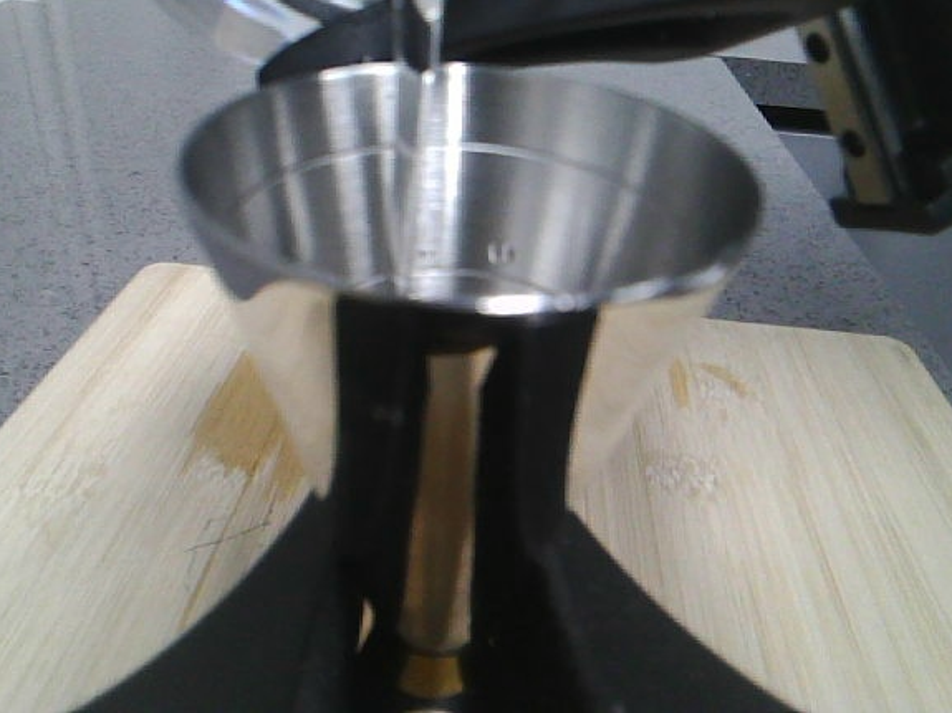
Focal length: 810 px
Q1. If the photo were flipped vertically, which side would the pale wooden board @ [778, 497] be on, right or left?
A1. right

Q2. If the camera rolled a half turn around its lens axis, which side of the image would the pale wooden board @ [778, 497] be on, right or left?
A2. left

